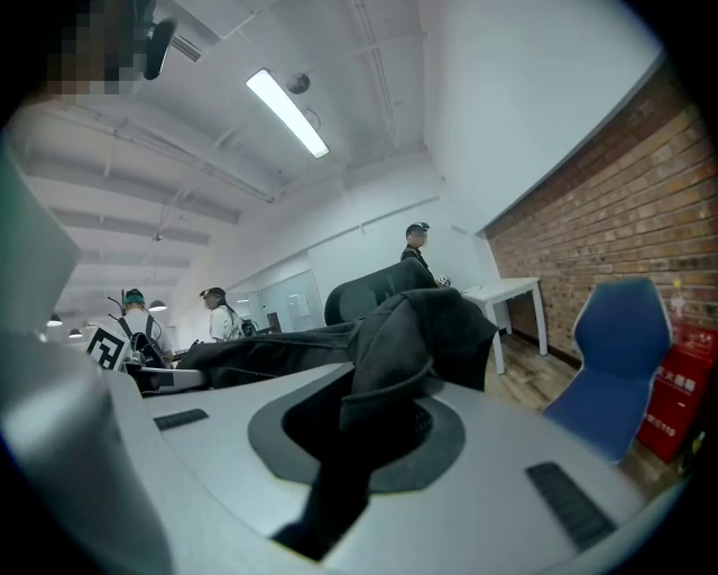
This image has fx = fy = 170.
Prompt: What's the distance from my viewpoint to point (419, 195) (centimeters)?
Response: Approximately 216 centimetres

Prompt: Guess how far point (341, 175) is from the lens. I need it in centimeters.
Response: Approximately 246 centimetres

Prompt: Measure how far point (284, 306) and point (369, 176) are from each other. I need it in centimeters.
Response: Approximately 437 centimetres

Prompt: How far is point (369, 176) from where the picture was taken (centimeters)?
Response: Approximately 234 centimetres

